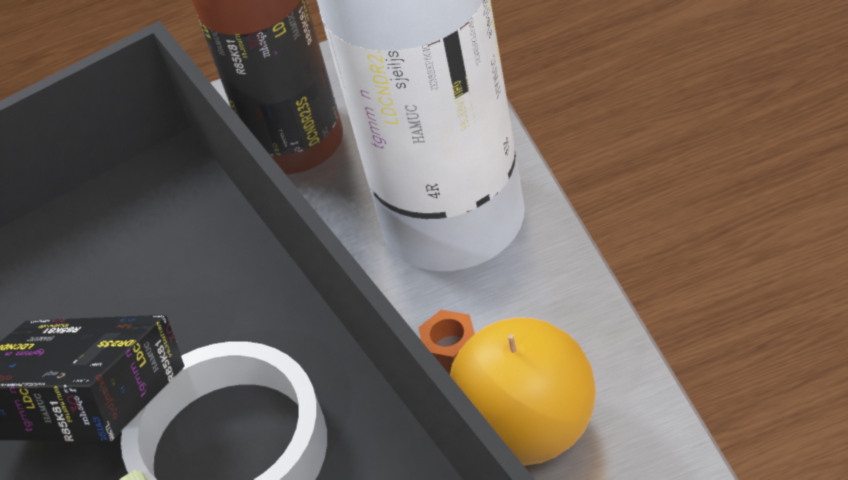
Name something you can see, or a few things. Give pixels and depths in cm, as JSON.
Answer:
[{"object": "box", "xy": [83, 375], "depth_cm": 64.2}]

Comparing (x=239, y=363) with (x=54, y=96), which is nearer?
(x=239, y=363)

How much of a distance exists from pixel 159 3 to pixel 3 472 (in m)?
1.765

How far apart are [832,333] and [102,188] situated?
1.149 metres

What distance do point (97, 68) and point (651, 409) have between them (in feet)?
1.132

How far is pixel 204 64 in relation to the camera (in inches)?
88.95

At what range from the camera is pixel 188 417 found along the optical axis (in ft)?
2.310

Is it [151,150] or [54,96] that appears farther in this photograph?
[151,150]

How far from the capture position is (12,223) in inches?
31.97

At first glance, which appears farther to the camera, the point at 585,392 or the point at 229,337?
the point at 229,337

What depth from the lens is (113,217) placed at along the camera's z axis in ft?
2.632

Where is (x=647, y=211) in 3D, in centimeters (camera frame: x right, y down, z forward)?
(29.3, -3.7, 191.6)

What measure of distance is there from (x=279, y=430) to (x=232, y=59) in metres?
0.193

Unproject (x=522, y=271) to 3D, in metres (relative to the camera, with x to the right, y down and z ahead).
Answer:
(0.049, 0.016, 0.734)

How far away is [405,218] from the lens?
71.8 cm

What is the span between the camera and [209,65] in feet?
7.401

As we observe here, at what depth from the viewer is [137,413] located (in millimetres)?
658

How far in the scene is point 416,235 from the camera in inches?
28.56
